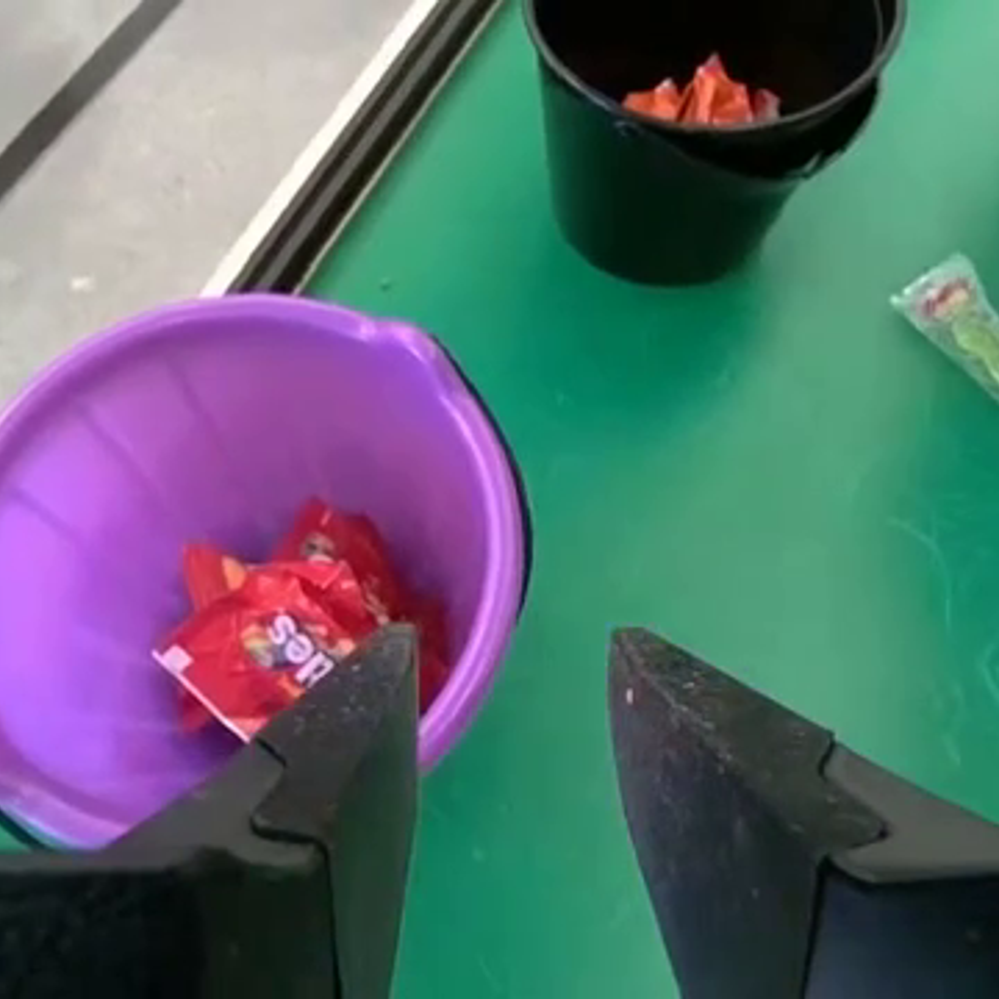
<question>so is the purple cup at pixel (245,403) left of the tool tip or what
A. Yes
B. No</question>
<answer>A</answer>
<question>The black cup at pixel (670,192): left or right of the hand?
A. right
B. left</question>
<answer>A</answer>
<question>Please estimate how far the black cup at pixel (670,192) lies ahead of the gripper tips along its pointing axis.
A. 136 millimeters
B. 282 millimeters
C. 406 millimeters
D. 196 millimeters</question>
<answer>B</answer>
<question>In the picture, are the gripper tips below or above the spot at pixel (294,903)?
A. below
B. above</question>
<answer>B</answer>
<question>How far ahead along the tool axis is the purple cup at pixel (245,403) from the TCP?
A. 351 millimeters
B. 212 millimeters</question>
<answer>B</answer>
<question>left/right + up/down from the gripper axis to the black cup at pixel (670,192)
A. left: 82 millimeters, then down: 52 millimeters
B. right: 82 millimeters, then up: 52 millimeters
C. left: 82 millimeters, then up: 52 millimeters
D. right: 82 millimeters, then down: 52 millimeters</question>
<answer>B</answer>
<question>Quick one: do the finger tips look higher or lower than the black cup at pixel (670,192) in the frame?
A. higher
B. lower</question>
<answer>B</answer>
